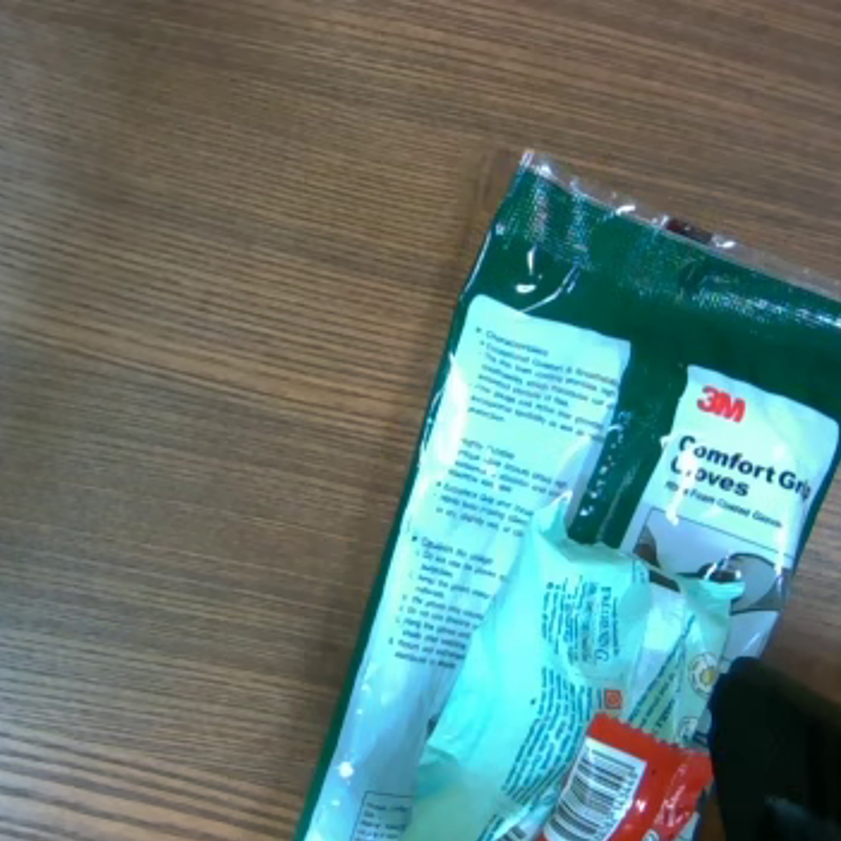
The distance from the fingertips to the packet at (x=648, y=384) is nineteen centimetres.
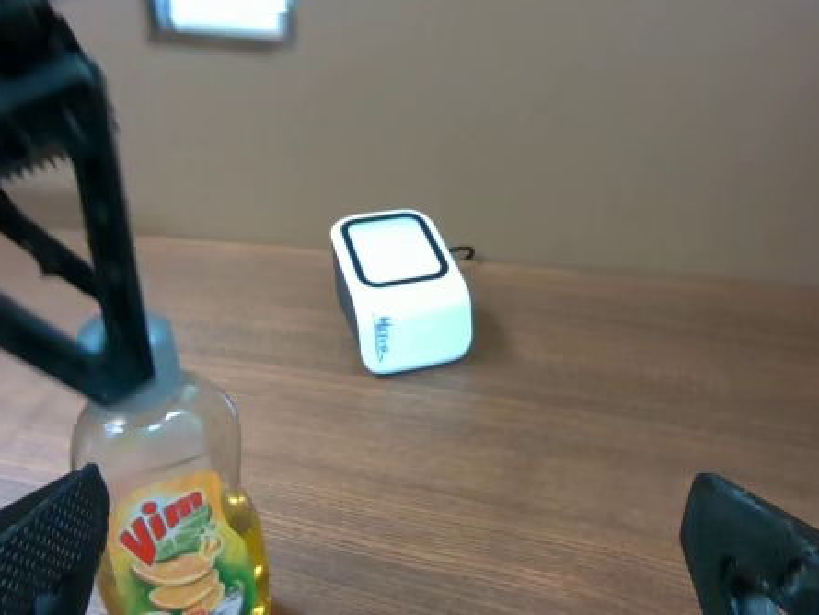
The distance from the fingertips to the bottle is thirteen centimetres.
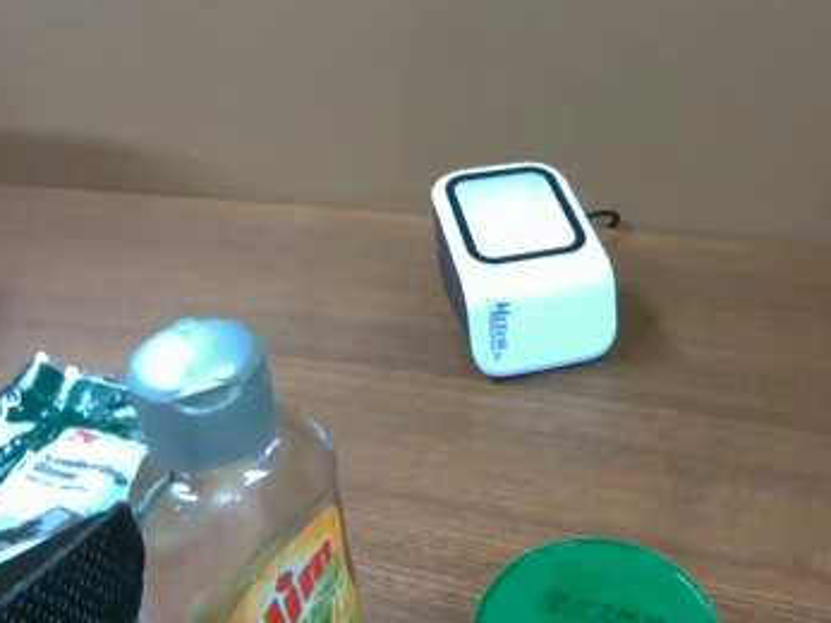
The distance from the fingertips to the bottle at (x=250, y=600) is thirteen centimetres.
